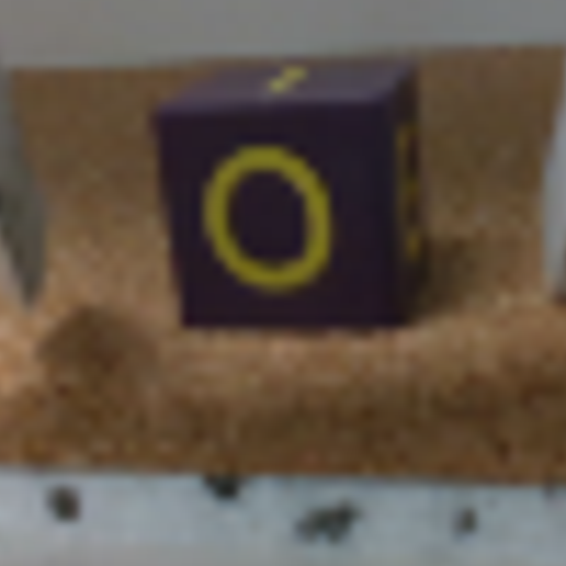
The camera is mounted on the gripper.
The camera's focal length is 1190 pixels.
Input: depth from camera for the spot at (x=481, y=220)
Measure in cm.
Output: 23.1 cm
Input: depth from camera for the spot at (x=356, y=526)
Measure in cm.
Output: 14.6 cm
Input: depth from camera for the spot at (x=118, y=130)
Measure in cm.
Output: 33.9 cm
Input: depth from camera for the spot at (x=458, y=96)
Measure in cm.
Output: 34.6 cm
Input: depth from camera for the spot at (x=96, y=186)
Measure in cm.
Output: 28.1 cm
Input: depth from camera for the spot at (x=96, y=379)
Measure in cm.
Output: 17.6 cm
